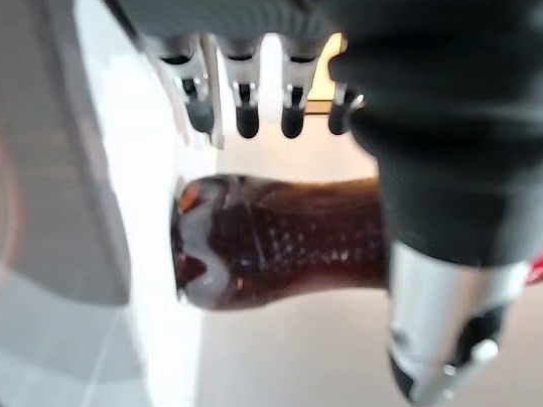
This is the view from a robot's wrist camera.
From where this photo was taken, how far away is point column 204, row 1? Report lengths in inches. It's 3.0 inches away.
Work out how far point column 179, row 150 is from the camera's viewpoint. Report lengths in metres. Close to 0.148 metres.
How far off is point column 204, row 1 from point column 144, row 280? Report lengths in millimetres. About 80 millimetres apart.
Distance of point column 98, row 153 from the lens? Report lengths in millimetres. Close to 76 millimetres.
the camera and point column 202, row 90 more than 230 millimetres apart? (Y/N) N
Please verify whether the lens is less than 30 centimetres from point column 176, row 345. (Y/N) Y
